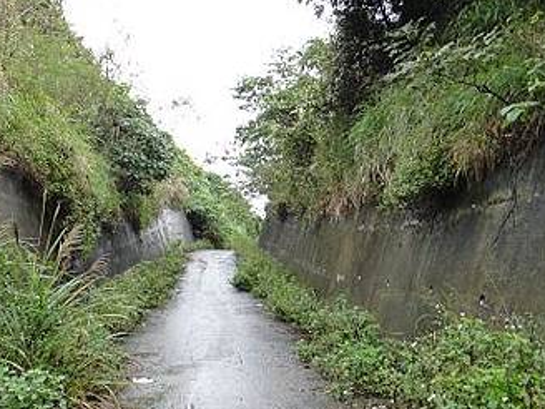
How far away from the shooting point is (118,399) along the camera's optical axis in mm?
4221

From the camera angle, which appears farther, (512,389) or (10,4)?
(10,4)

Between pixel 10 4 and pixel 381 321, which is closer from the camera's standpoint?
pixel 381 321

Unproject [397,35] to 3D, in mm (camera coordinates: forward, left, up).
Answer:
(6833, -1396, 1923)

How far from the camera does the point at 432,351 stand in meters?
3.78

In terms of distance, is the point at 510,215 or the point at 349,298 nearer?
the point at 510,215

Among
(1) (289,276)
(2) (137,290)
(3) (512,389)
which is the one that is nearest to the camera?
(3) (512,389)

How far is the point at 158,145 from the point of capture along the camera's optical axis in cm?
1242

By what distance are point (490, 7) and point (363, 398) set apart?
3.97m

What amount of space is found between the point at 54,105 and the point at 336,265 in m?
5.23

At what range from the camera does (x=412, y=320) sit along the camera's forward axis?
534 cm

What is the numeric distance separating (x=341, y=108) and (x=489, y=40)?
4201 millimetres

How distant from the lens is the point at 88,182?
8.69 metres

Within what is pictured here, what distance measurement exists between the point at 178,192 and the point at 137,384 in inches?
729

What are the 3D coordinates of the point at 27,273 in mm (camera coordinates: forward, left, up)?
(3872, 1805, -507)

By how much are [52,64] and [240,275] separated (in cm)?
598

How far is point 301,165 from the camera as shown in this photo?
11242 millimetres

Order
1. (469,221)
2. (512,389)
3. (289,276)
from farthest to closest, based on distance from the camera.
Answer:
(289,276)
(469,221)
(512,389)

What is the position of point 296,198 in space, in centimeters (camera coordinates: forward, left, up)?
(1244, -48, 11)

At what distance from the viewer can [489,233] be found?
465 cm

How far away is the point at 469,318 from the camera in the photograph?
3.98 meters

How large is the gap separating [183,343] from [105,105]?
6096 mm

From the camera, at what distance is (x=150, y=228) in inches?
654
